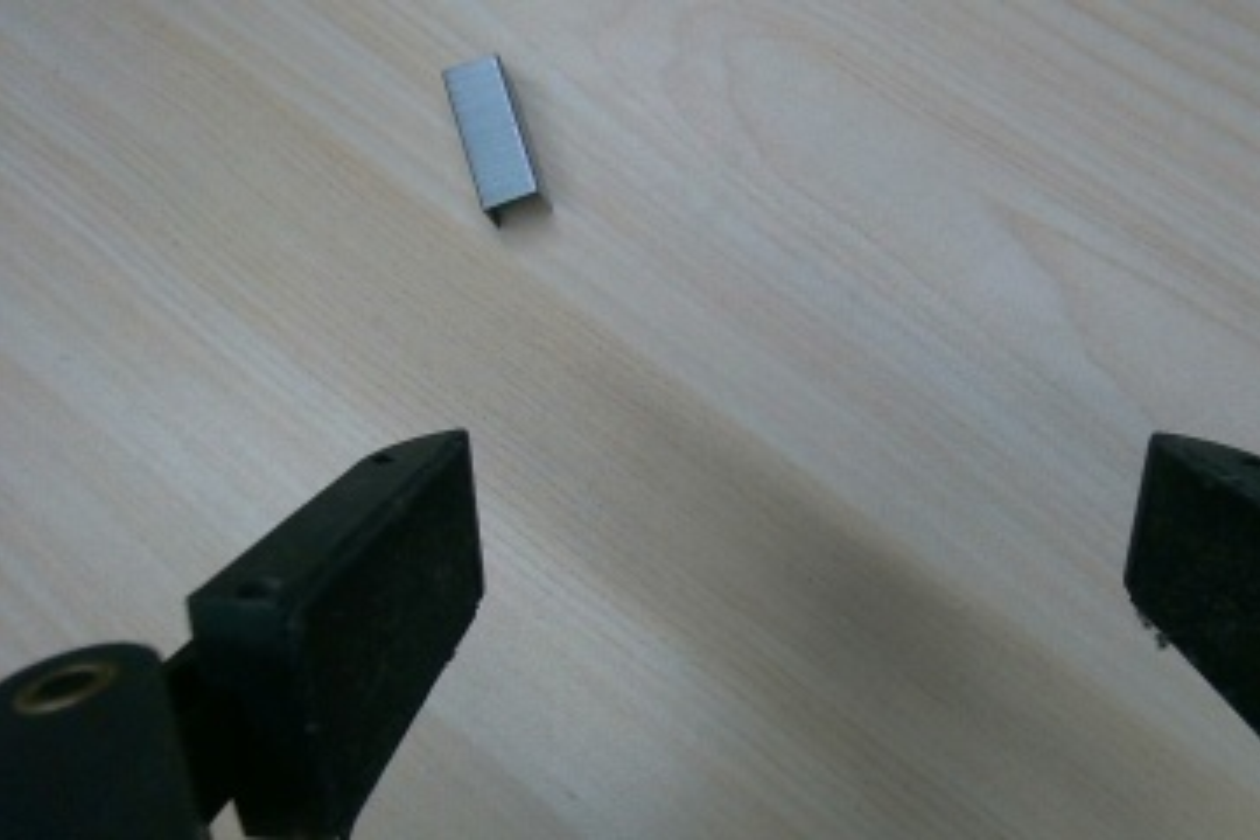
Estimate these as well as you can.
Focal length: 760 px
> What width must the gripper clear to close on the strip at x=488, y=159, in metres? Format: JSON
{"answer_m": 0.013}
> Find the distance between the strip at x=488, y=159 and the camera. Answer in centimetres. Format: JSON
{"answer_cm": 15.7}
